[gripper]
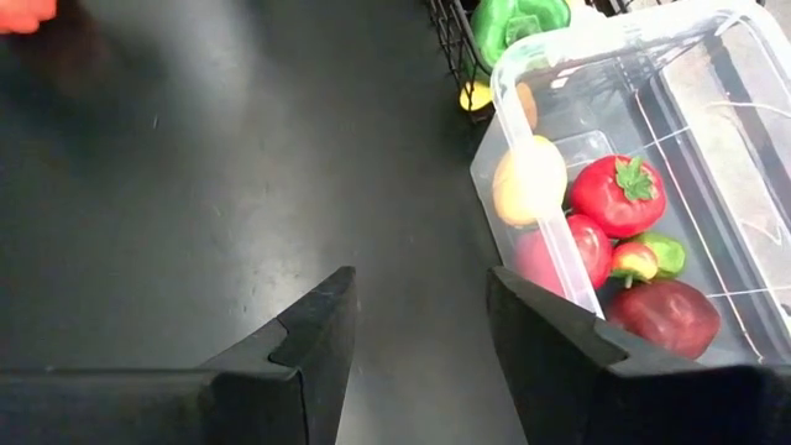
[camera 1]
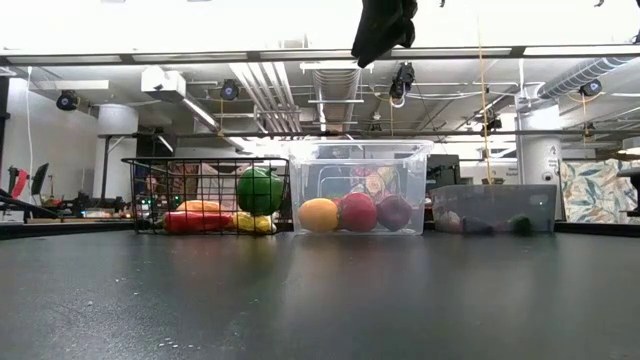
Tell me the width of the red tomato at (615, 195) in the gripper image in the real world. Maybe 0.068 meters.
